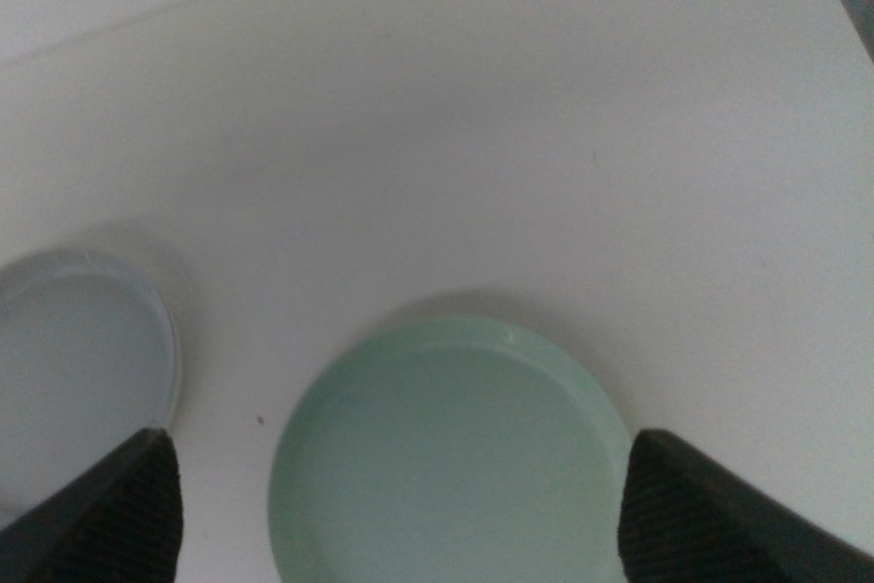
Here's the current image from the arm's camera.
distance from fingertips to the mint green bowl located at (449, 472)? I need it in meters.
0.266
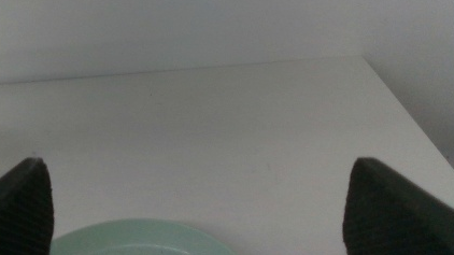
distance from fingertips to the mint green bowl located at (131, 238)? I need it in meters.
0.257
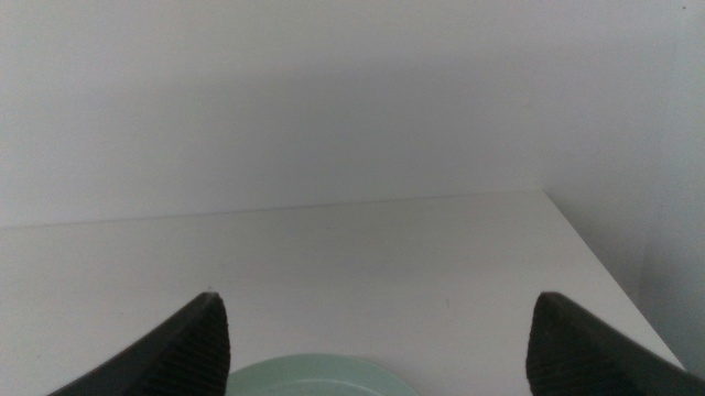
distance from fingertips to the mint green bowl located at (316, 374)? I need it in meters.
0.258
